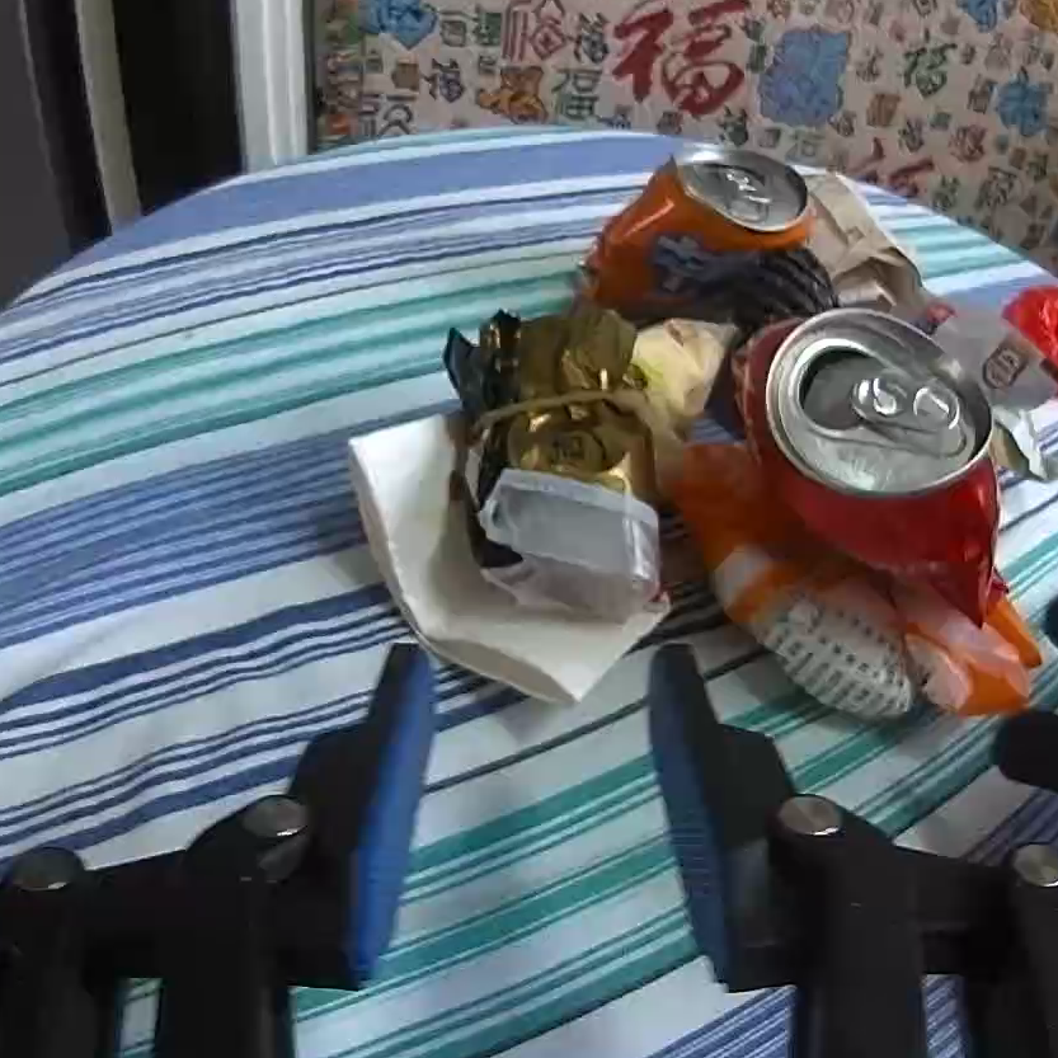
For a two-finger grasp, how wide is the orange can seen at (706,214), in cm? Just the number.
Answer: 4.4
